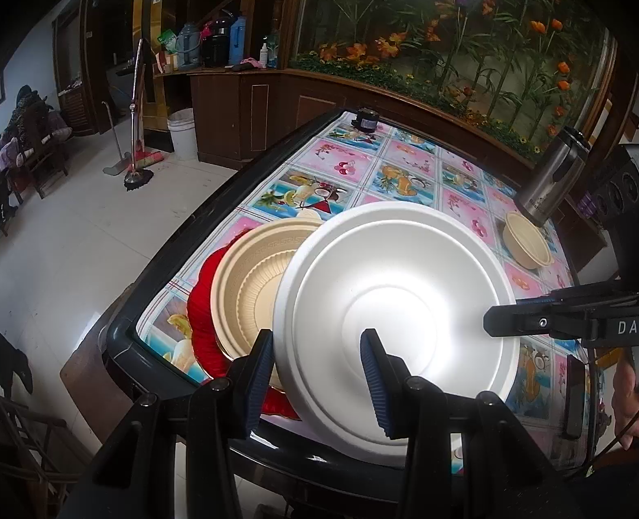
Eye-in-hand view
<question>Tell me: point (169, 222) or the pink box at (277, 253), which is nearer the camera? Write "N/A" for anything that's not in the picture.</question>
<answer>N/A</answer>
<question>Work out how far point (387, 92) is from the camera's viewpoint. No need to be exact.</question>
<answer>~108 cm</answer>
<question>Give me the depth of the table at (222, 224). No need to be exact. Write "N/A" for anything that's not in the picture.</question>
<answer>~33 cm</answer>
